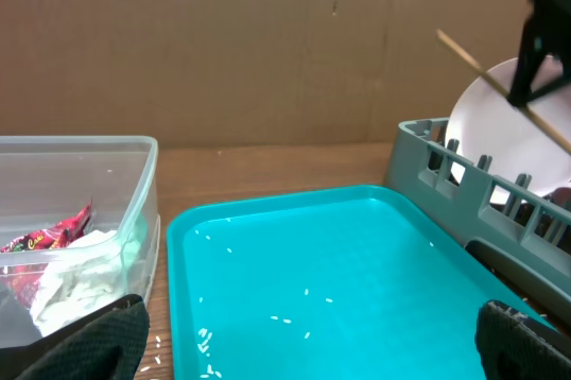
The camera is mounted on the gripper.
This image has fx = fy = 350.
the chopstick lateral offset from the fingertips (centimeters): right by 22.8
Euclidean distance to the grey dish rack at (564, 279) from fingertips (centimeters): 31.1
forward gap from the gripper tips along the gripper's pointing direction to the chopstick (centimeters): 25.3
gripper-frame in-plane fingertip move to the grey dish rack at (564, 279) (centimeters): right by 22.4; down by 13.3
